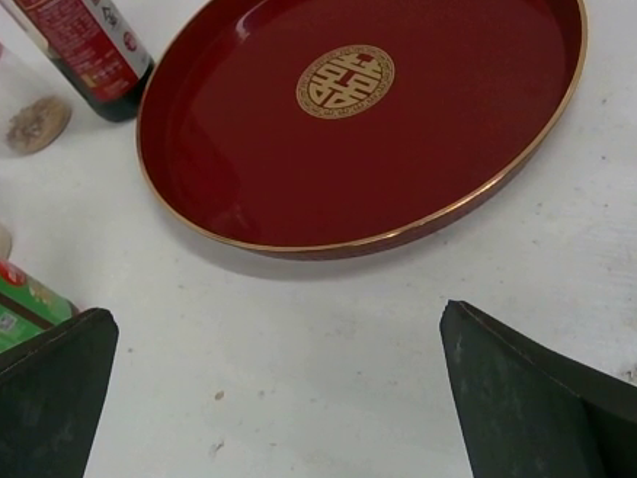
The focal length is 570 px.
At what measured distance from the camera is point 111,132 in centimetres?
45.8

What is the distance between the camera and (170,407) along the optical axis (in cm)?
31.1

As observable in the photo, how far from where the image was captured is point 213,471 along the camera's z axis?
286 mm

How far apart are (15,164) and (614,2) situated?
18.42 inches

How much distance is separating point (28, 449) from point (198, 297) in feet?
0.814

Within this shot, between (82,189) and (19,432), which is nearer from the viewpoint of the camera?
(19,432)

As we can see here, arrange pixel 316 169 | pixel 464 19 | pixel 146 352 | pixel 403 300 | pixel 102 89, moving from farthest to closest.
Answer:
pixel 102 89
pixel 464 19
pixel 316 169
pixel 146 352
pixel 403 300

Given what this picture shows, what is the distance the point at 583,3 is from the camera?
33.9cm

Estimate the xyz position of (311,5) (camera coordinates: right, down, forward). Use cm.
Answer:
(-0.6, -18.7, 45.7)

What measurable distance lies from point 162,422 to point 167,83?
25.9cm

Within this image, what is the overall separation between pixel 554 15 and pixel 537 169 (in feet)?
0.383

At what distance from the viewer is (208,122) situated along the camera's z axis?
1.381 feet

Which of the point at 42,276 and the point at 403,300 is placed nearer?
the point at 403,300

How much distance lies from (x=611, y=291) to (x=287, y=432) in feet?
0.559

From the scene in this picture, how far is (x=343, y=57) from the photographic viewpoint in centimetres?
41.1

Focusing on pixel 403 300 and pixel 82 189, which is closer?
pixel 403 300

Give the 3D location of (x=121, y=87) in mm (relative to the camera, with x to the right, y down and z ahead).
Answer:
(-151, -116, 432)

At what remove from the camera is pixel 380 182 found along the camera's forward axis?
0.342 metres

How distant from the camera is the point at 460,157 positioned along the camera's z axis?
33.3 cm

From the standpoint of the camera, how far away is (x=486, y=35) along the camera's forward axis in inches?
14.91

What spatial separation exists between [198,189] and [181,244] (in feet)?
0.132

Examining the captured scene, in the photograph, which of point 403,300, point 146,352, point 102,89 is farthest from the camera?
point 102,89

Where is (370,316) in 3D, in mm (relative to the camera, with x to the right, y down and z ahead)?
(27, 41, 305)
